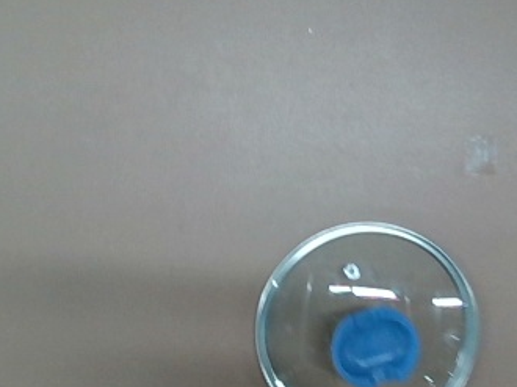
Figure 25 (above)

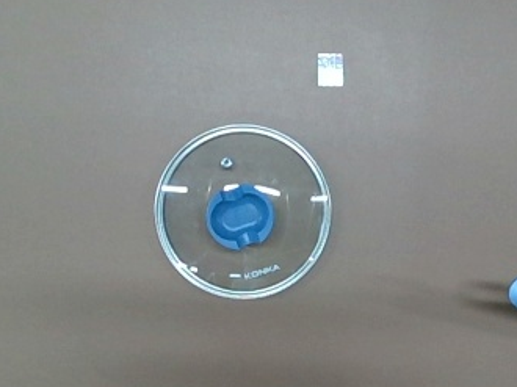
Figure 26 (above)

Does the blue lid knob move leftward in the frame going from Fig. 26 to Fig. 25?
no
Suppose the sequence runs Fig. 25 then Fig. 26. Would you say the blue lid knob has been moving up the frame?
yes
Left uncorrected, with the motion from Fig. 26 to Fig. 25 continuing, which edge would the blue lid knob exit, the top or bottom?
bottom
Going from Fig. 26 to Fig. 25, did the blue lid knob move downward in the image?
yes
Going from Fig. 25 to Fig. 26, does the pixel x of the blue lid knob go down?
yes
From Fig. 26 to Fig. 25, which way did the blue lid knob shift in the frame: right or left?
right
